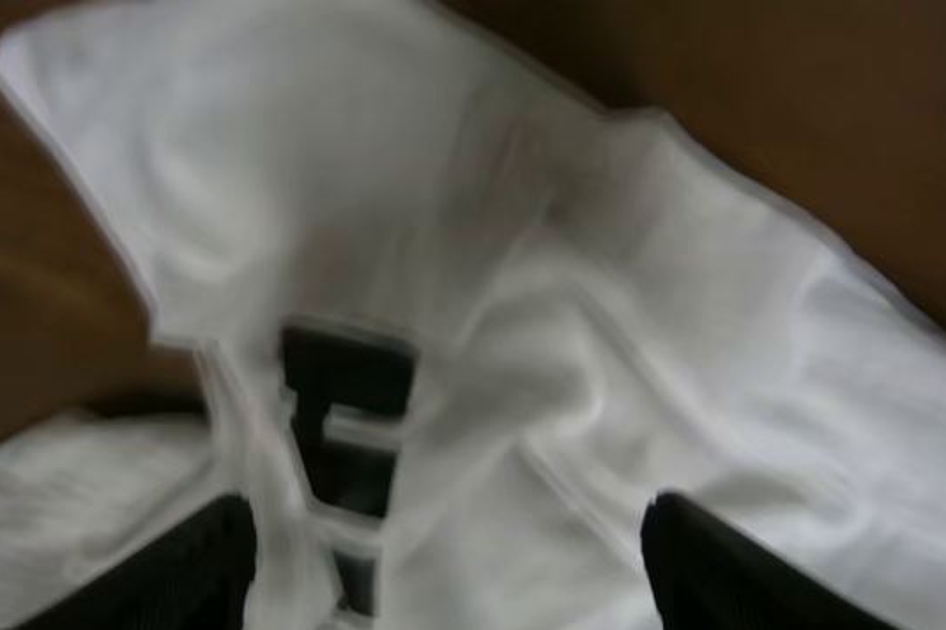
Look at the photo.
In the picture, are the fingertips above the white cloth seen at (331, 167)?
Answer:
No.
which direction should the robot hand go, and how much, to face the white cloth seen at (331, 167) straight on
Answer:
Move 44 millimetres to the left and 29 millimetres up to align with the white cloth seen at (331, 167).
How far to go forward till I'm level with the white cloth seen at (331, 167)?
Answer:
Close to 144 millimetres.
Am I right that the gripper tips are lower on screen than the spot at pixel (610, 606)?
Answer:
No.
